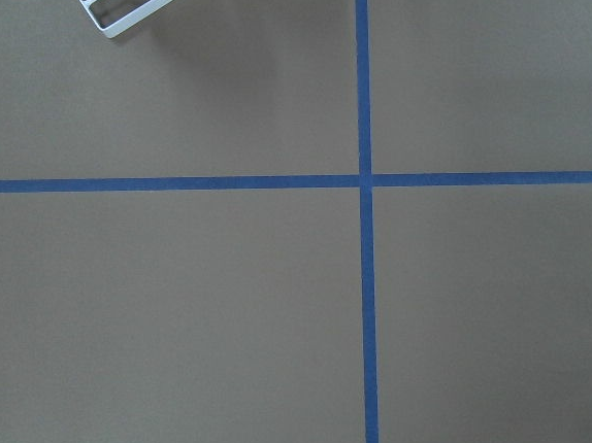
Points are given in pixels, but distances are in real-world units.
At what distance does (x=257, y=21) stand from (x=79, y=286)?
0.834 feet

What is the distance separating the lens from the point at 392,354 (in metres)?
0.373

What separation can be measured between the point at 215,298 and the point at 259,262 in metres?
0.045

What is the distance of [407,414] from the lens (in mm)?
371

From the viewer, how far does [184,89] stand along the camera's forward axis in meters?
0.387

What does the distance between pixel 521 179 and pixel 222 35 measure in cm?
26.5

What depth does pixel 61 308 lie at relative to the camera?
0.381m

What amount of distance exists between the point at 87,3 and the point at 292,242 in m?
0.251

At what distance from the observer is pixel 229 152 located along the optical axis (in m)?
0.383

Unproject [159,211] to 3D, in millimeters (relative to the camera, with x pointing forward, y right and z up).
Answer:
(383, -108, 8)

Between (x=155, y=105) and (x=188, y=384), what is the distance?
0.222 m

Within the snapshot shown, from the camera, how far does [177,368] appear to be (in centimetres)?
37.7

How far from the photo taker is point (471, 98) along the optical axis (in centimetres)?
38.0

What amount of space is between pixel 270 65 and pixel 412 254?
0.189 metres

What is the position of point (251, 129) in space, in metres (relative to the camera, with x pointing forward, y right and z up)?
(0.384, -0.036, 0.074)

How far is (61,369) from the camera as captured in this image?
379mm

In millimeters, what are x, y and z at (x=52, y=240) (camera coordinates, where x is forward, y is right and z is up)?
(384, -192, -15)

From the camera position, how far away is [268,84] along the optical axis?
0.385 metres
